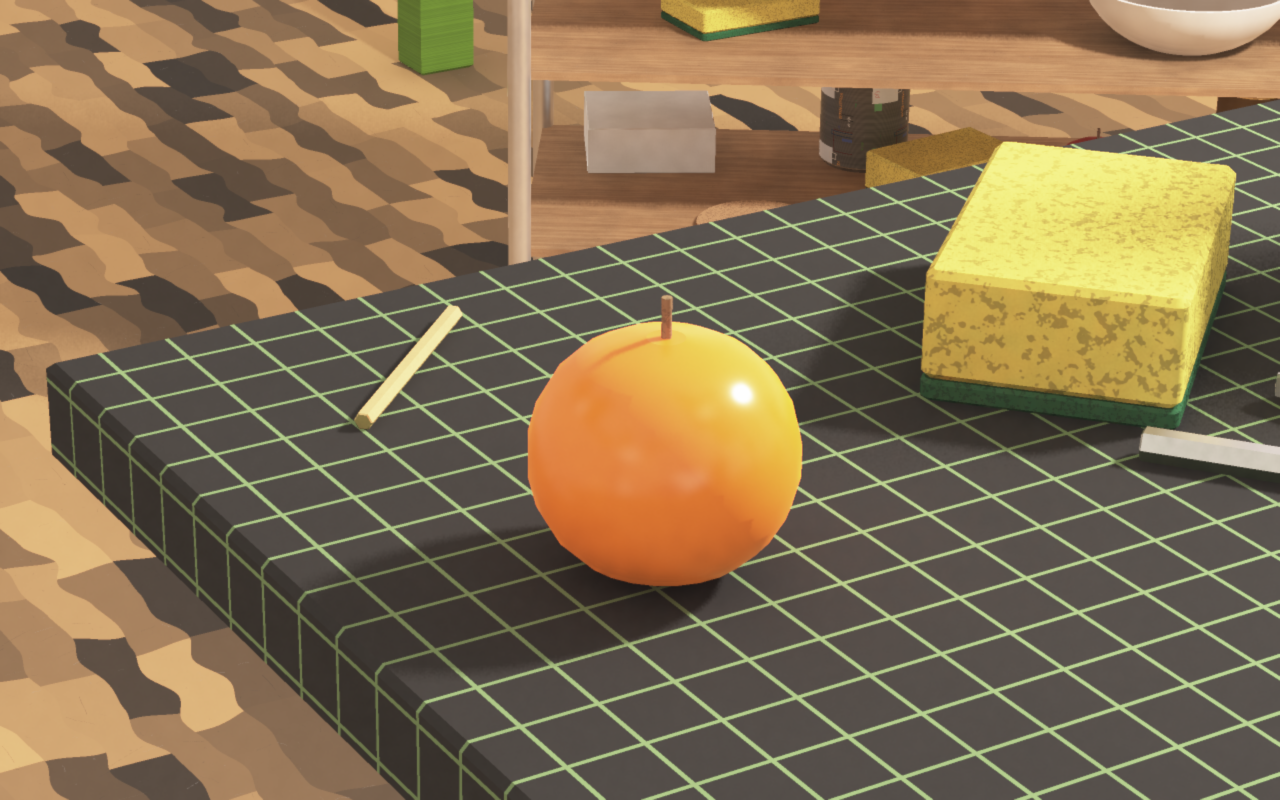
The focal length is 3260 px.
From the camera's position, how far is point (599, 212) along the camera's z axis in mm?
2623

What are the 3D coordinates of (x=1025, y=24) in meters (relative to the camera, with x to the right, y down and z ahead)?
(0.309, -0.301, 2.611)

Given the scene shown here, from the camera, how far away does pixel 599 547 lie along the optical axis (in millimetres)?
751

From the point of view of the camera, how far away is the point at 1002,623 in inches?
29.87

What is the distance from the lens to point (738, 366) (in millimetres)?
753

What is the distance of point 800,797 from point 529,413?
20.1 centimetres

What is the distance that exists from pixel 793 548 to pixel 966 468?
0.214ft

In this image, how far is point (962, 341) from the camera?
0.862 metres

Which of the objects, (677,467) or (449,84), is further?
(449,84)

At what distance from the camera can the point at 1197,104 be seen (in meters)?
3.780

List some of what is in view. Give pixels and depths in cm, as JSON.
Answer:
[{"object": "sponge", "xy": [1079, 285], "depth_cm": 84.9}]

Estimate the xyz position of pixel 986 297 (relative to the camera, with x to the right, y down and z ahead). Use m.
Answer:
(0.091, -0.027, 0.855)

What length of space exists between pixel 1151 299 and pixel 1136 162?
100mm

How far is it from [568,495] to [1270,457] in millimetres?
193

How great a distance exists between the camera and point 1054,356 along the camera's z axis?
2.808ft

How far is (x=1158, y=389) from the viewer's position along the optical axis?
851mm

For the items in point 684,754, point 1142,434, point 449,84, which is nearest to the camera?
point 684,754
